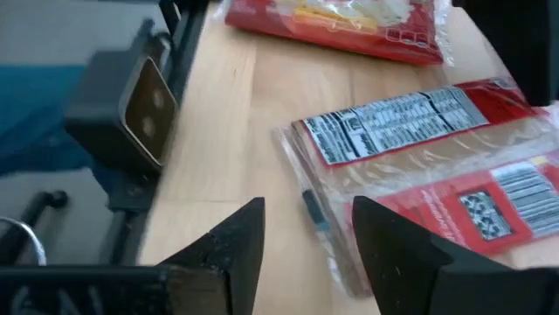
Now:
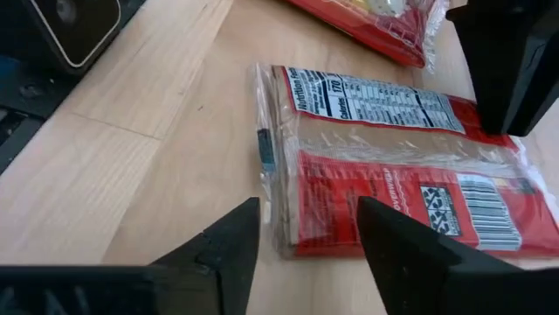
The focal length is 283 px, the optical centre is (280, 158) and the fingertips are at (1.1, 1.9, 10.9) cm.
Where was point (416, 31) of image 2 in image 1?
[426, 30]
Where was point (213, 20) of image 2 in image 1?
[244, 83]
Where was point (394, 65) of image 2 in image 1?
[413, 67]
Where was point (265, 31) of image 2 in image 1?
[290, 74]
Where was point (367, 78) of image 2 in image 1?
[382, 98]
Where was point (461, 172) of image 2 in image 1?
[495, 167]
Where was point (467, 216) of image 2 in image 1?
[513, 211]
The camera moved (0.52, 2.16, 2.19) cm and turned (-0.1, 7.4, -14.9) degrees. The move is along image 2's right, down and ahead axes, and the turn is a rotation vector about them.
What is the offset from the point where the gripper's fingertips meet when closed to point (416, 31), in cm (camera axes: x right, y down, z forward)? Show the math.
Same point in image 1: (426, 30)
Lens distortion: small
Corrected for the turn = (426, 30) rotated by (0.1, -7.4, 14.9) degrees = (408, 72)
Parallax in y = 72 - 31 = 41 px
Pixels from centre = 72 - 158 = -86 px
Depth = (focal length * move down - pixels from centre * move ahead) / parallax = (283 * 2.16 - (-86) * 2.19) / 41 = (611.28 - (-188.34)) / 41 = 799.62 / 41 = 19.5 cm
Right of the camera = (x - centre x) * depth / focal length = (416 - 280) * 19.5 / 283 = 9.4 cm
Down from the camera = (y - centre y) * depth / focal length = (31 - 158) * 19.5 / 283 = -8.8 cm
From the fingertips = (right, down, depth) - fingertips = (9.4, -8.8, 19.5) - (1.1, 1.9, 10.9) = (8.3, -10.7, 8.6) cm
Between the fingers? no
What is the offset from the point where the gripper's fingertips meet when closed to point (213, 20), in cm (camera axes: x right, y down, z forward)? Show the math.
Same point in image 1: (244, 83)
Lens distortion: small
Corrected for the turn = (244, 83) rotated by (0.1, -7.4, 14.9) degrees = (228, 69)
Parallax in y = 69 - 20 = 49 px
Pixels from centre = 69 - 158 = -89 px
Depth = (focal length * move down - pixels from centre * move ahead) / parallax = (283 * 2.16 - (-89) * 2.19) / 49 = (611.28 - (-194.91)) / 49 = 806.19 / 49 = 16.5 cm
Right of the camera = (x - centre x) * depth / focal length = (213 - 280) * 16.5 / 283 = -3.9 cm
Down from the camera = (y - centre y) * depth / focal length = (20 - 158) * 16.5 / 283 = -8.0 cm
From the fingertips = (right, down, depth) - fingertips = (-3.9, -8.0, 16.5) - (1.1, 1.9, 10.9) = (-5.0, -9.9, 5.6) cm
Between the fingers? no
